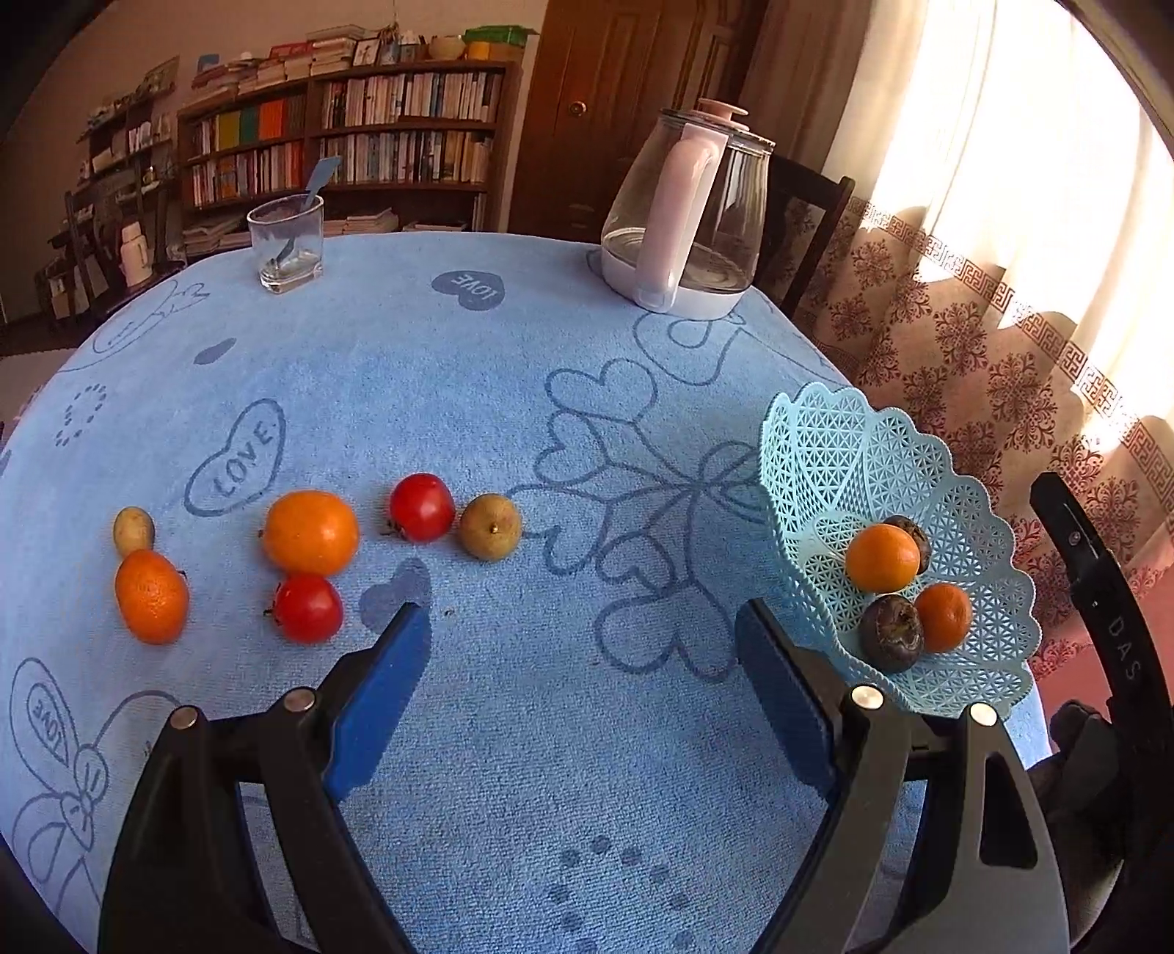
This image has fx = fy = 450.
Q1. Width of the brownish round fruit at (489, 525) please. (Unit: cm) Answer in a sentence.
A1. Measured across, the brownish round fruit at (489, 525) comes to 2.6 cm.

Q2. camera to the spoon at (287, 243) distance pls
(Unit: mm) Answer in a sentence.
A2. In camera coordinates, the spoon at (287, 243) has a depth of 289 mm.

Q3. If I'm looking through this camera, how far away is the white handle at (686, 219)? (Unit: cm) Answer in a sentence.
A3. The white handle at (686, 219) is at a depth of 28.0 cm.

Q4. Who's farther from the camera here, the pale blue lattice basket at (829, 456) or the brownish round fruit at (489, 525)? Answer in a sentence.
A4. For the pale blue lattice basket at (829, 456) versus the brownish round fruit at (489, 525), the deeper object is the pale blue lattice basket.

